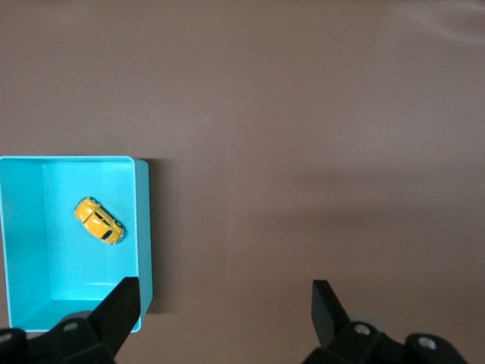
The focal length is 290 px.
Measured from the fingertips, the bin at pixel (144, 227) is 44.6 cm away.
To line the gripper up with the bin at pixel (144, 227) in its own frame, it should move 18.6 cm left and 5.5 cm down.
